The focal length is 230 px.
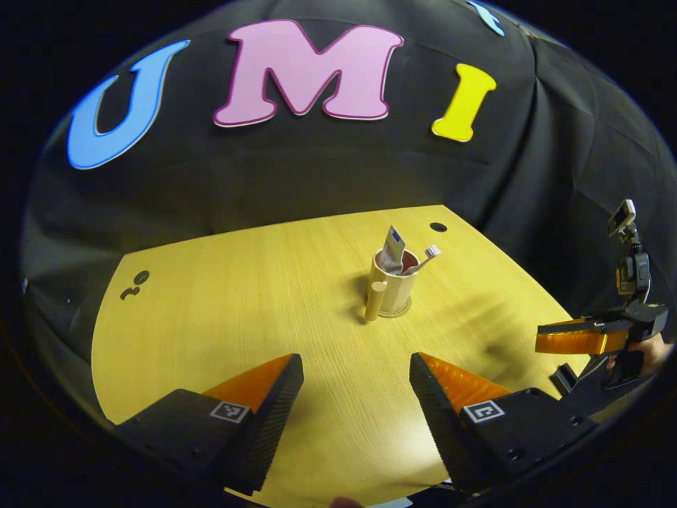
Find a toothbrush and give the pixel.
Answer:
(427, 257)

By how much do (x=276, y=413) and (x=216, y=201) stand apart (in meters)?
0.537

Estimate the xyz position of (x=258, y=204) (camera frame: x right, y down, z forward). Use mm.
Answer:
(-203, -142, 533)

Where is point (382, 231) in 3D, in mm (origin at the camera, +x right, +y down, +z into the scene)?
(121, -72, 609)

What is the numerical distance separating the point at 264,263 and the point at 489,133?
2.601 ft

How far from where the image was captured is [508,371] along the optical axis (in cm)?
25.2

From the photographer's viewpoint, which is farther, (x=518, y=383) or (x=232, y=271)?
(x=232, y=271)

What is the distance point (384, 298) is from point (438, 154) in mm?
495

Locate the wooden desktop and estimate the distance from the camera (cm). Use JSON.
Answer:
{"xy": [245, 317], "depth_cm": 36.0}

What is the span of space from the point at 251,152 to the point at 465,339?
592 millimetres

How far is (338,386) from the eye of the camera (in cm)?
26.6

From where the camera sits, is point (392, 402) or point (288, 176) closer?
point (392, 402)

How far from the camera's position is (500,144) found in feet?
1.792

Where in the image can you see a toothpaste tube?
[392,250]

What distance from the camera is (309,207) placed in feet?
1.941

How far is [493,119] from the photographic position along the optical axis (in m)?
0.459

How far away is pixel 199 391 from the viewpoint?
228mm

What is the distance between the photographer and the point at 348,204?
2.031 feet

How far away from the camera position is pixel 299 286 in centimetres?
43.4

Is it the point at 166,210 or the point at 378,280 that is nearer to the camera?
the point at 378,280

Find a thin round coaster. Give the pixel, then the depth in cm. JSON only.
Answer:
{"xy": [403, 312], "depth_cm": 38.1}
